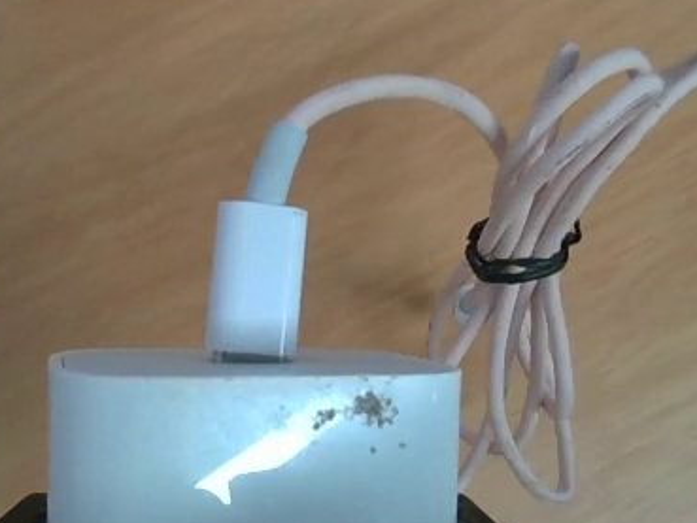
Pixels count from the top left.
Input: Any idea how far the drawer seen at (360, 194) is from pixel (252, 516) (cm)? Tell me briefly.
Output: I can't see the drawer here.
Input: Locate a small white USB plug and estimate the distance from the camera (cm).
Output: (261, 276), 7.8 cm
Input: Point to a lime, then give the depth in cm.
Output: I can't tell, because I don't see any lime.
Input: Estimate the real-world distance between pixel (652, 363) and pixel (403, 106). [cm] Tell me briefly.
Output: Just about 9.2 cm.
